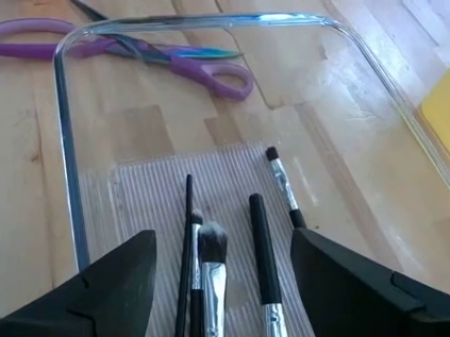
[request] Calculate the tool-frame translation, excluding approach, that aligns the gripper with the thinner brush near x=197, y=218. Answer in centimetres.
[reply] Shift 1.3 centimeters to the left and 4.2 centimeters down.
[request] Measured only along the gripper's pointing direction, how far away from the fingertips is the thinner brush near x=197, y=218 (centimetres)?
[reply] About 11.1 centimeters, forward only.
